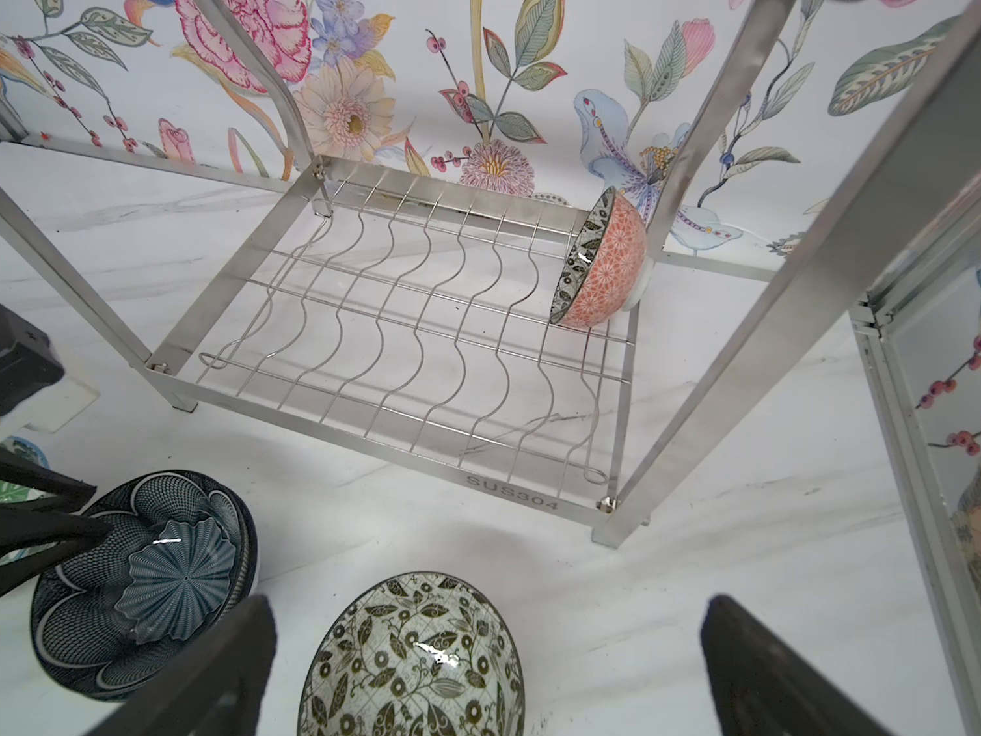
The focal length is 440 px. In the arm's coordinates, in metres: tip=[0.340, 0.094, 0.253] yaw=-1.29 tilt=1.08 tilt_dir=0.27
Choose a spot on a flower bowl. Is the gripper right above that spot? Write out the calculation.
Flower bowl: at (130, 600)
Where the gripper would land: (475, 669)
Error right in the picture: about -0.217 m
Error up in the picture: about 0.035 m
Picture right, in the arm's axes = (cos(yaw), sin(yaw)) = (cos(-1.29), sin(-1.29)) = (0.277, -0.961)
Picture up, in the arm's axes = (-sin(yaw), cos(yaw)) = (0.961, 0.277)
Move = error right * picture right + error up * picture up = -0.217 * (0.277, -0.961) + 0.035 * (0.961, 0.277) = (-0.026, 0.218) m
Target = tip + move = (0.340, 0.094) + (-0.026, 0.218) = (0.314, 0.312) m
Distance to move = sqrt((-0.026)^2 + 0.218^2) = 0.220 m
Lined up (within 0.02 m)? 0.220 >= 0.02, so no
